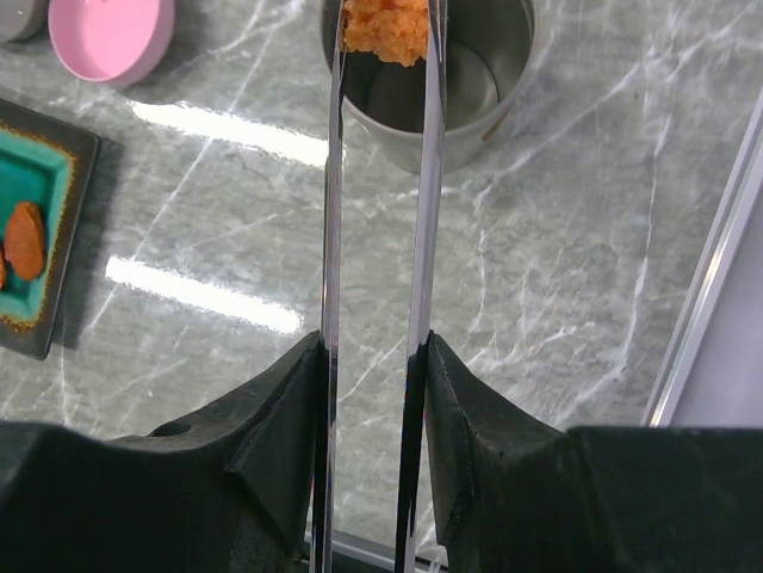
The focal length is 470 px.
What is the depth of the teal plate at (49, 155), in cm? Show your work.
Actual size ≈ 19.8 cm
Edge pixels: (49, 117), (49, 347)
Apparent size = 347 - 117 = 230 px
Distance from the camera = focal length × actual size / apparent size = 470 × 19.8 / 230 = 40.5 cm
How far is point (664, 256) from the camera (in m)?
0.371
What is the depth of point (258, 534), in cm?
7.2
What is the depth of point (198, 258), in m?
0.413
